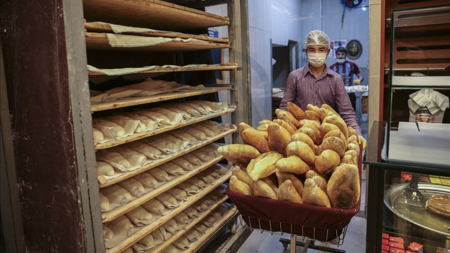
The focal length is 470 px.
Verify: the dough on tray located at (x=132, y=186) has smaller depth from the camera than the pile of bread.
no

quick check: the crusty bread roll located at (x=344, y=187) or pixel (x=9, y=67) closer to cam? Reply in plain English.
Going with the crusty bread roll located at (x=344, y=187).

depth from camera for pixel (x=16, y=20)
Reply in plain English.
Pixel (x=16, y=20) sits about 2.43 m away.

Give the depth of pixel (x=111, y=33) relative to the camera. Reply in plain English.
Looks like 2.55 m.

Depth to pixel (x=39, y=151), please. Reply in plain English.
About 2.51 m.

